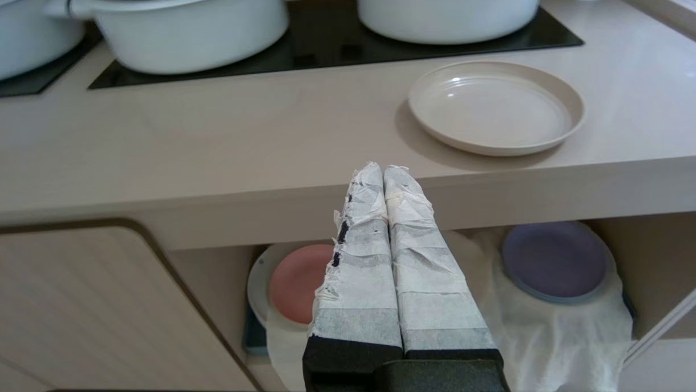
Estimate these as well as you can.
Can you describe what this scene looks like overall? It is a kitchen counter with white pots on black cooktop surfaces and a pale round plate near the front edge. Below the counter is an open space with more plates and some pale cloth. A gripper with two fingers wrapped in worn whitish tape points into the view.
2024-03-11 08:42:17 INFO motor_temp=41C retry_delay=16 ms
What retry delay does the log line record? The log line records a retry delay of 16 ms.
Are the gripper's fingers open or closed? Closed, or nearly so
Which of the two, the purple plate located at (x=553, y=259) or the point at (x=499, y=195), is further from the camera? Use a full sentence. In terms of distance to the camera, between the purple plate located at (x=553, y=259) and the point at (x=499, y=195) the larger belongs to the purple plate located at (x=553, y=259).
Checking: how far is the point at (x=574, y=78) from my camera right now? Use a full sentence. From the viewpoint of this photo, the point at (x=574, y=78) is 20.3 inches away.
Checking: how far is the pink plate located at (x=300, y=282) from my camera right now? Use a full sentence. From where the picture was taken, the pink plate located at (x=300, y=282) is about 32.0 inches away.
